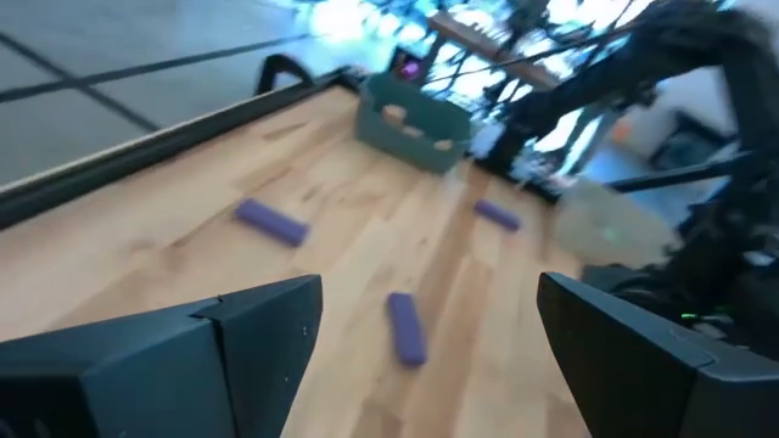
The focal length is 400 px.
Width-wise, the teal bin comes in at 18.3 centimeters.
